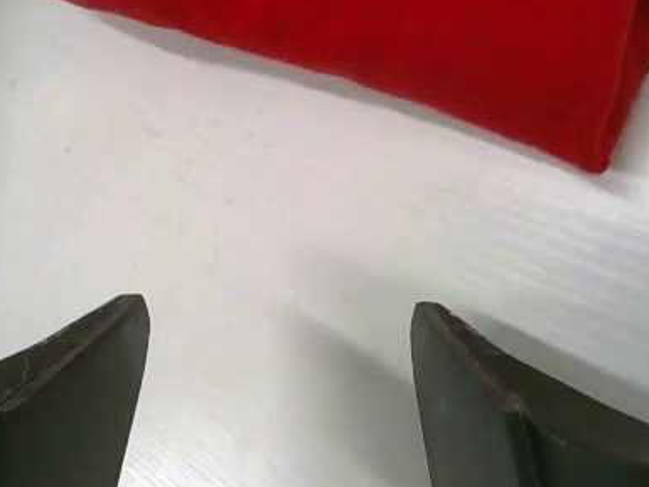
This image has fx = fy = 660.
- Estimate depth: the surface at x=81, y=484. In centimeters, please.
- Around 10.9 centimeters
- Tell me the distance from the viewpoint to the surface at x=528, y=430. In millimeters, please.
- Around 80 millimeters
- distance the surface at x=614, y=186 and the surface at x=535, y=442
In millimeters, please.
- Around 87 millimeters
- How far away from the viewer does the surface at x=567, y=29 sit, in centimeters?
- Around 13.8 centimeters
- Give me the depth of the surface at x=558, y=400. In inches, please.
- Around 3.6 inches
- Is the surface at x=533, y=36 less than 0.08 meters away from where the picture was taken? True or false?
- False
